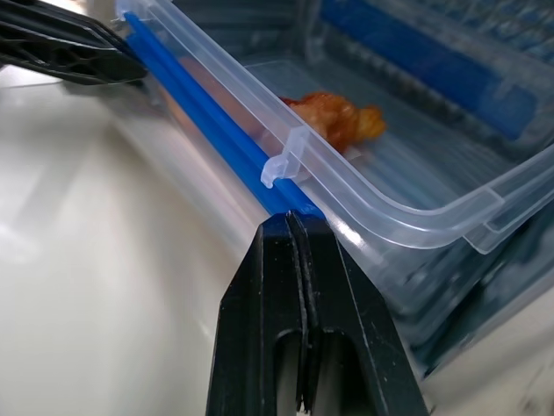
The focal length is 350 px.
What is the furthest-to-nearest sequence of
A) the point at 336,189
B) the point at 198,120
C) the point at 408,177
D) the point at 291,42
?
the point at 291,42 → the point at 408,177 → the point at 198,120 → the point at 336,189

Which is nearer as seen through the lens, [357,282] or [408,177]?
[357,282]

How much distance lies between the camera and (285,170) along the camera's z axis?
0.351ft

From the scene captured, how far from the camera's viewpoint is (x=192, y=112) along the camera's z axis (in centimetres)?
13.5

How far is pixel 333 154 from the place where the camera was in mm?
102

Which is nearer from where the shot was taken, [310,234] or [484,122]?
[310,234]

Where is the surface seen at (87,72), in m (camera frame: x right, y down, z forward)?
(-0.087, -0.062, 0.156)

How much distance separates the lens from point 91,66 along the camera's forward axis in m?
0.154

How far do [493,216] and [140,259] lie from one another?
0.159 metres

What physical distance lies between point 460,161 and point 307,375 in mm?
214

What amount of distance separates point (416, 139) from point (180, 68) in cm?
17.0

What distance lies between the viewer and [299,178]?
4.31 inches

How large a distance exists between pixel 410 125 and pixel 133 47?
0.622 feet

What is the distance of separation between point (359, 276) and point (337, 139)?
163 millimetres

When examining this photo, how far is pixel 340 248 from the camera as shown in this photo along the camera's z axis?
0.239 ft

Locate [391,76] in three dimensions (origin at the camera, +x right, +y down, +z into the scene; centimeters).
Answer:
(9.3, -10.7, 28.1)

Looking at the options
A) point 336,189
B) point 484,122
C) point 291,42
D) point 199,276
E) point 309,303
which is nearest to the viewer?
point 309,303

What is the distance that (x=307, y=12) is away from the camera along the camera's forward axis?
291 mm

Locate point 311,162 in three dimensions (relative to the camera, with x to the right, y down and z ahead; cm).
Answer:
(1.1, -1.4, 10.7)

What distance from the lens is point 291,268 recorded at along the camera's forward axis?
0.221ft

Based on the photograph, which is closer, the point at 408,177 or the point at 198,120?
the point at 198,120

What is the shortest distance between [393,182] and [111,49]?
0.555 ft

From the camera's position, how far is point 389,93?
287mm
